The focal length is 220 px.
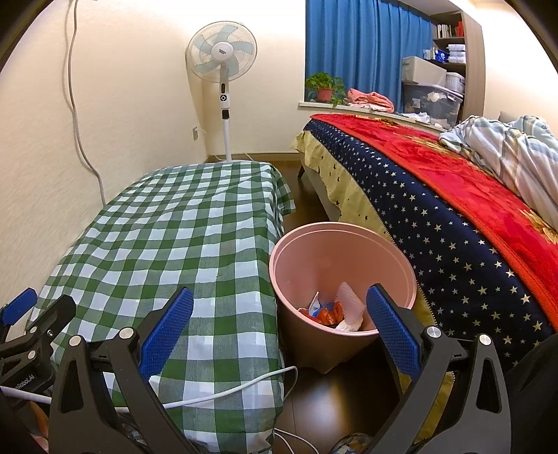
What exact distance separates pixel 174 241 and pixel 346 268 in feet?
1.17

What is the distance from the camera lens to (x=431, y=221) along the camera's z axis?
27.1cm

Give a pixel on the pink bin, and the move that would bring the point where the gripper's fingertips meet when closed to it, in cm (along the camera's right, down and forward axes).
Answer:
(343, 279), offset (14.7, 7.8, 33.7)

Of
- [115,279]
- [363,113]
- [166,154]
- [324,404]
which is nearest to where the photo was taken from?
[115,279]

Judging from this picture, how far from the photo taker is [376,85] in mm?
1824

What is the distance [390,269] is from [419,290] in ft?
0.29

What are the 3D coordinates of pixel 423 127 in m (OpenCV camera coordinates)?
(1.388, -0.973, 1.546)

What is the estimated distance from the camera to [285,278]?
39.5 centimetres

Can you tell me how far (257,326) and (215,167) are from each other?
543 mm

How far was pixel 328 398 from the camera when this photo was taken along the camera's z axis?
376mm

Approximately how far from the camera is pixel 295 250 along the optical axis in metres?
0.41

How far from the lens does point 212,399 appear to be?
15.2cm

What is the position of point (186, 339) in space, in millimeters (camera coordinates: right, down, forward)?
(-107, 127, 208)

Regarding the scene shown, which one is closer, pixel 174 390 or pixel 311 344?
pixel 174 390

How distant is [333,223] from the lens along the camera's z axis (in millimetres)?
425

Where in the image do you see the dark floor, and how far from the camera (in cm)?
(331, 401), 37.0 cm

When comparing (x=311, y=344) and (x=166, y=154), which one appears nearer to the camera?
(x=311, y=344)

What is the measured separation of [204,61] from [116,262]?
4.149 ft

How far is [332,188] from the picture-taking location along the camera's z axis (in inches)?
27.07
